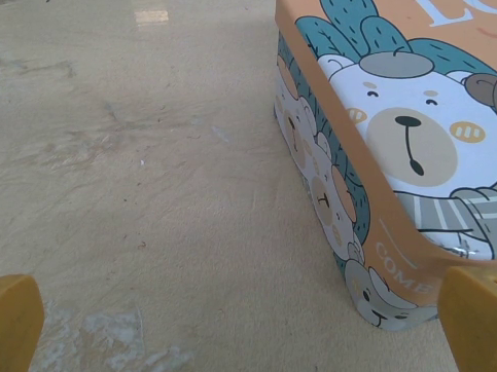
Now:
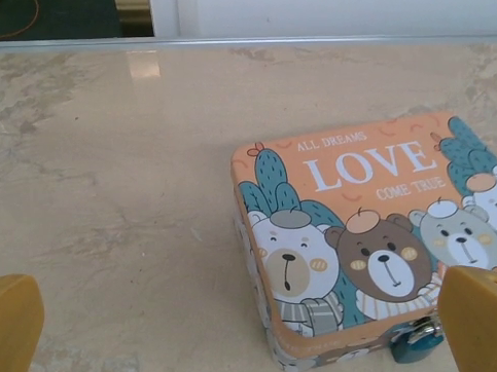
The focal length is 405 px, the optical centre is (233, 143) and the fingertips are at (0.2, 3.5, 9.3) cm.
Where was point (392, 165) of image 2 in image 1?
out of view
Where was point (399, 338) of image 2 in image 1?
out of view
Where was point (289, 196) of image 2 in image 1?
[387, 34]
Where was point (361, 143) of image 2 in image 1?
out of view
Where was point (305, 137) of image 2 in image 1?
out of view
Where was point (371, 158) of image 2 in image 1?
out of view
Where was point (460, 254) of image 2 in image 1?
out of view
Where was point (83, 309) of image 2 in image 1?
[52, 242]
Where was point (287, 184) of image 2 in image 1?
[379, 18]
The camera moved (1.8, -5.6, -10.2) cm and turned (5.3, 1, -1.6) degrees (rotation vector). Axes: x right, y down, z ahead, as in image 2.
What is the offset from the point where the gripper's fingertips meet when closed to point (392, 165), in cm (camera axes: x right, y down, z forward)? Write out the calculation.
In image 1: out of view, so can't triangulate
Depth ≈ 26.2 cm
Right of the camera = (x - centre x) * depth / focal length = (392 - 233) * 26.2 / 405 = 10.3 cm
Down from the camera = (y - centre y) * depth / focal length = (165 - 143) * 26.2 / 405 = 1.4 cm
Offset = (right, down, depth) - fingertips = (10.3, 1.4, 26.2) - (0.2, 3.5, 9.3) = (10.1, -2.1, 16.9) cm
If I closed now, would that point be between the fingertips? no
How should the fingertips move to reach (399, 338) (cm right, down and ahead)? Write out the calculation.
In image 1: out of view, so can't triangulate
Depth ≈ 23.5 cm
Right of the camera ≈ 9.8 cm
Down from the camera ≈ 11.5 cm
Offset = (right, down, depth) - fingertips = (9.8, 11.5, 23.5) - (0.2, 3.5, 9.3) = (9.6, 8.0, 14.2) cm
If I closed now, would that point be between the fingertips? no
